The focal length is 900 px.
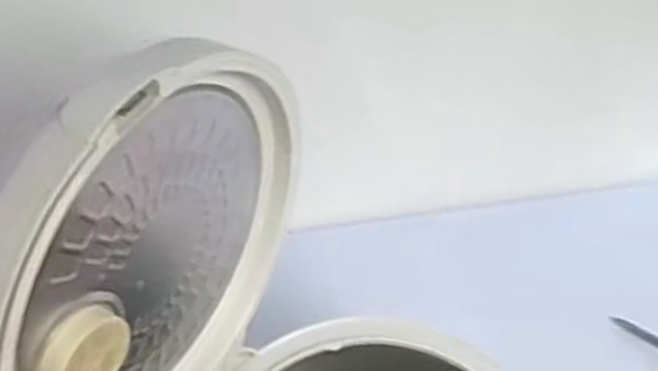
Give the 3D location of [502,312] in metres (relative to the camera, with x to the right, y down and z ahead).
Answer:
(0.172, 0.125, 0.897)

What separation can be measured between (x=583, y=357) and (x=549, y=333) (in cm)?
3.9

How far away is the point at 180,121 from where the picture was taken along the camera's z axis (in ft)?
1.306

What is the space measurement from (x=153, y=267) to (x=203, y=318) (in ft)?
0.259

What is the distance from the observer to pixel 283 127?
477 mm

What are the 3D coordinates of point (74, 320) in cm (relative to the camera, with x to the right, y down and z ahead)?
(-10.3, 5.4, 37.5)

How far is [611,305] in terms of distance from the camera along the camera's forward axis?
0.858 metres

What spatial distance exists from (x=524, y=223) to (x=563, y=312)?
9.4cm

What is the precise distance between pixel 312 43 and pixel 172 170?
51.0cm

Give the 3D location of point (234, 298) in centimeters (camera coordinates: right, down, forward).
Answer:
(-5.2, 6.2, 50.6)

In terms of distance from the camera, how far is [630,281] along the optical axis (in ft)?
2.808

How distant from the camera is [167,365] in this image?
47.5 centimetres

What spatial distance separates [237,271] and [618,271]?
48.5 centimetres

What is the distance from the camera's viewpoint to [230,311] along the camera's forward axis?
0.504 metres

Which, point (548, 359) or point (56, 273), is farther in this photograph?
point (548, 359)

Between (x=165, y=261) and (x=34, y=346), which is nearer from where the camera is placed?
(x=34, y=346)

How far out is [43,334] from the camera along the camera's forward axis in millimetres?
368

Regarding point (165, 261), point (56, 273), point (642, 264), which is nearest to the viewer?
point (56, 273)

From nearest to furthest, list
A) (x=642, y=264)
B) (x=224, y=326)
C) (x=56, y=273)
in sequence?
1. (x=56, y=273)
2. (x=224, y=326)
3. (x=642, y=264)

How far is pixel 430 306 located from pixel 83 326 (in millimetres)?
576

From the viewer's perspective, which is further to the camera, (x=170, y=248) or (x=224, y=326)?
(x=224, y=326)

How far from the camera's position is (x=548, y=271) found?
0.888m

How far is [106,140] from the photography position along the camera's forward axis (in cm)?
34.1
